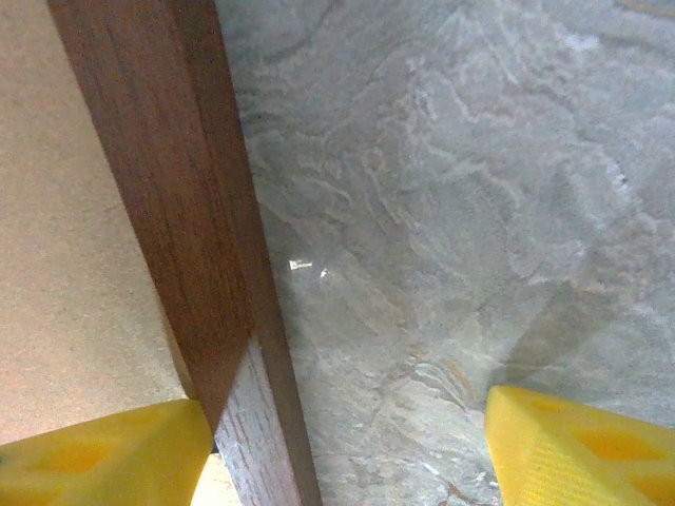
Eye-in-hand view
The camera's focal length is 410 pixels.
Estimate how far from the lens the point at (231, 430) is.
The camera is 8.8 cm from the point at (231, 430).
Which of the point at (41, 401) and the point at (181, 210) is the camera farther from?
The point at (41, 401), by depth.
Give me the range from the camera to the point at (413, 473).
Roughly 11.1 cm from the viewpoint.
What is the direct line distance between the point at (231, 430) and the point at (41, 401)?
~5.1 cm
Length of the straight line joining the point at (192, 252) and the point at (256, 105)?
Close to 2.6 cm.
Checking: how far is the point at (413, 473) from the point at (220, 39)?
Looks like 11.1 cm.
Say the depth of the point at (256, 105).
Approximately 6.6 cm.
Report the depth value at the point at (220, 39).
About 6.1 cm from the camera.
